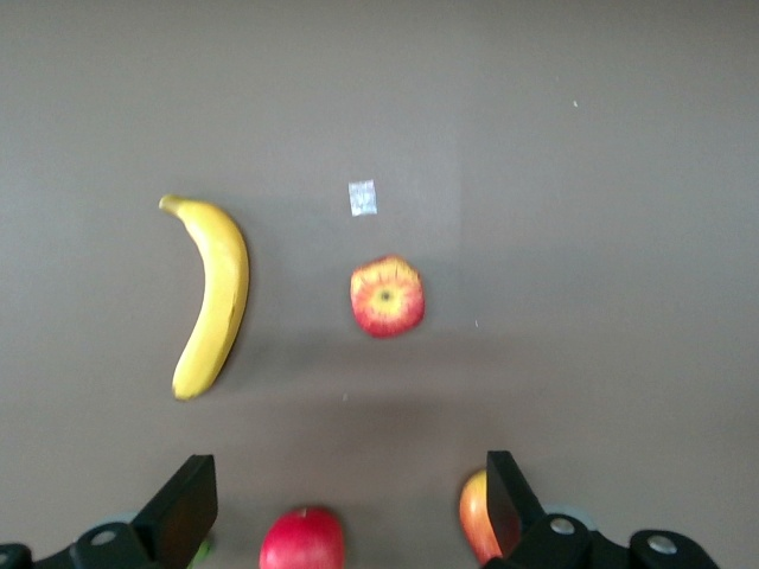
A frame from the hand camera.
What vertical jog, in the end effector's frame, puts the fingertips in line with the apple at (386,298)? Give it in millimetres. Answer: The up/down move of the end effector in its own frame that lines it up with the apple at (386,298) is 32 mm up.
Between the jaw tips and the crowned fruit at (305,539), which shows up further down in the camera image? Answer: The crowned fruit at (305,539) is further down in the camera image.
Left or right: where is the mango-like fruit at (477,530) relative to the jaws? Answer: Right for the mango-like fruit at (477,530).
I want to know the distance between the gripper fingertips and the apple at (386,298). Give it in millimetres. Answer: It's 262 mm.
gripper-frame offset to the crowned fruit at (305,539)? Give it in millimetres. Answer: Move 59 mm to the left, 181 mm down and 227 mm forward.
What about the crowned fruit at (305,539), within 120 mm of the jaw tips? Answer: nope
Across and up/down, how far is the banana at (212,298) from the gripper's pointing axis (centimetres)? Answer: The in-plane displacement from the gripper axis to the banana at (212,298) amounts to 14.2 cm to the left and 3.3 cm up.
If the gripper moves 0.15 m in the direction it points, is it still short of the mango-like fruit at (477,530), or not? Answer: yep
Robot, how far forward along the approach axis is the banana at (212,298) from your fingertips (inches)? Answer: Around 9.8 in forward.
